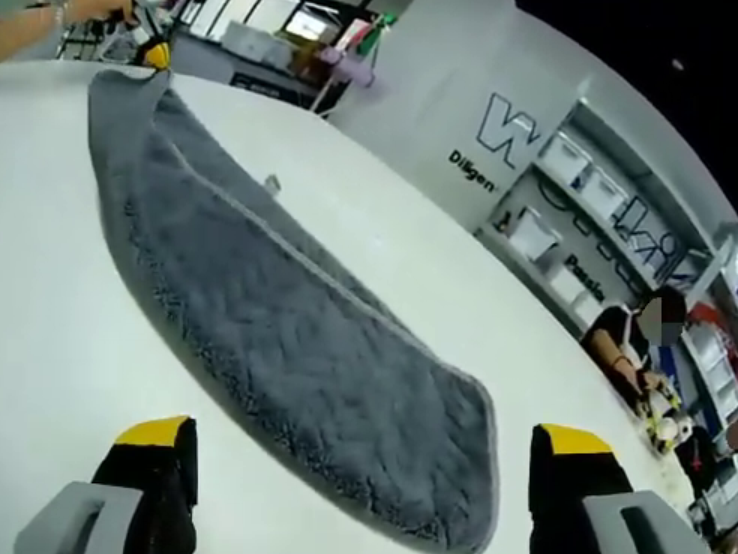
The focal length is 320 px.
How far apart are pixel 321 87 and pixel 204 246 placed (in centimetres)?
292.0

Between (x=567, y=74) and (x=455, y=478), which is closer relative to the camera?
(x=455, y=478)

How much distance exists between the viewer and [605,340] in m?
0.931

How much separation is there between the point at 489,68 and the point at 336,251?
2723 millimetres

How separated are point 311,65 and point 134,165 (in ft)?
9.351

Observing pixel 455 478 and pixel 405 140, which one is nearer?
pixel 455 478

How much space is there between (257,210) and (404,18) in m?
3.010

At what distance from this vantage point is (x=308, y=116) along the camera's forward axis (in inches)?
38.28

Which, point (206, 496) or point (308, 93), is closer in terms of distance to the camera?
point (206, 496)

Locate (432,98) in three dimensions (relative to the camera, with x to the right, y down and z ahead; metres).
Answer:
(0.557, -1.531, 2.381)

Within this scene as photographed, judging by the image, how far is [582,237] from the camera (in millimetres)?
2152

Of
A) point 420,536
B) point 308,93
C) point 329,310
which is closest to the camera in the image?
point 420,536

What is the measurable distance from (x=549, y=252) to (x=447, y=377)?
2.511m

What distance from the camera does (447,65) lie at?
2.236 m

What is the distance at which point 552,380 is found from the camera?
1.457 ft

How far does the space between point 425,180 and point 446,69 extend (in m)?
1.041

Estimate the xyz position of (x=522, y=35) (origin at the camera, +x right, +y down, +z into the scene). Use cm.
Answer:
(135.6, -209.9, 191.5)

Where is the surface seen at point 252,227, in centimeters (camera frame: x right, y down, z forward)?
(-10.0, -4.3, 26.0)

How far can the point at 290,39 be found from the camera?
2.428 metres

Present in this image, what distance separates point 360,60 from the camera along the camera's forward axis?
210.5 cm

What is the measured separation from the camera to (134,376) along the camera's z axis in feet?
0.393

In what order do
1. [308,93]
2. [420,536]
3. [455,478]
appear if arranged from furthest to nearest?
[308,93] > [455,478] > [420,536]

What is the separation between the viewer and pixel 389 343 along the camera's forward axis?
0.246 meters
